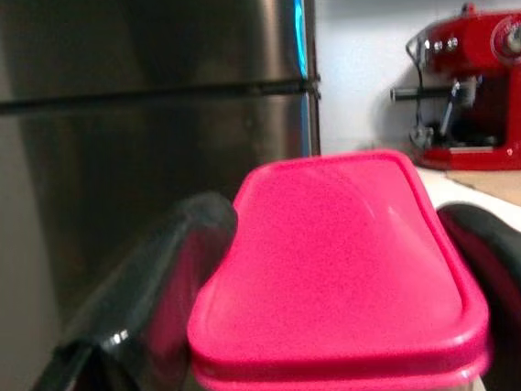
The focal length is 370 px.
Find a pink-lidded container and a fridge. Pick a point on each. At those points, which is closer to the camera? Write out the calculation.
Pink-lidded container: pixel (342, 298), depth ≈ 7.7 cm
Fridge: pixel (212, 102), depth ≈ 30.0 cm
Comparison: 7.7 < 30.0
Closer to the camera: pink-lidded container
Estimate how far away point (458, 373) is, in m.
0.06
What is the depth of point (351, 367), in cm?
6.4
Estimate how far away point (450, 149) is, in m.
0.68
